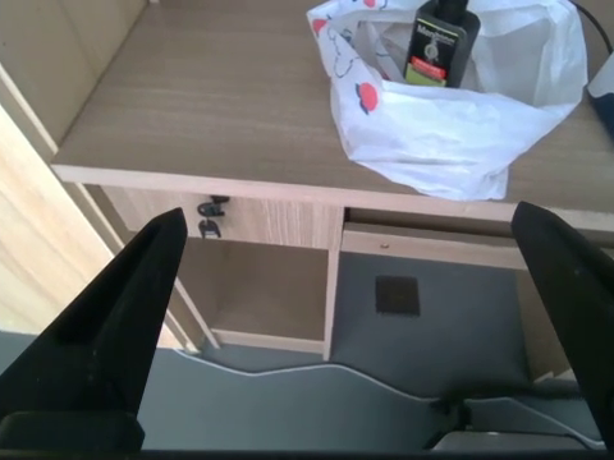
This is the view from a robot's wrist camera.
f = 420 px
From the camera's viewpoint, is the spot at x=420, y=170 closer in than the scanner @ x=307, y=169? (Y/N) I can't tell, because I don't see any scanner.
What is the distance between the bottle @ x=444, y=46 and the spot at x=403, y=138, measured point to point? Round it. About 13 centimetres apart.
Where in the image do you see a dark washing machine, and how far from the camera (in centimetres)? I can't answer that: there isn't a dark washing machine in the photo.
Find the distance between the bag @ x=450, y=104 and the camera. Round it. The bag @ x=450, y=104 sits about 36 centimetres away.
